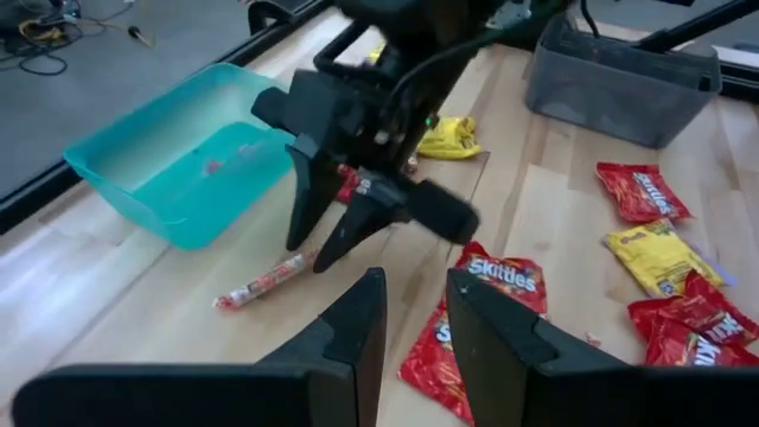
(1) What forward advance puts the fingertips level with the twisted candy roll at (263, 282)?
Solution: 17.2 centimeters from the fingertips.
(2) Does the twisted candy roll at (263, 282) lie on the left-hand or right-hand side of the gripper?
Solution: The answer is left.
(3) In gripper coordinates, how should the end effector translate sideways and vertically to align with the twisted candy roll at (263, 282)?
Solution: You'd move 10.5 centimeters to the left and 9.8 centimeters down.
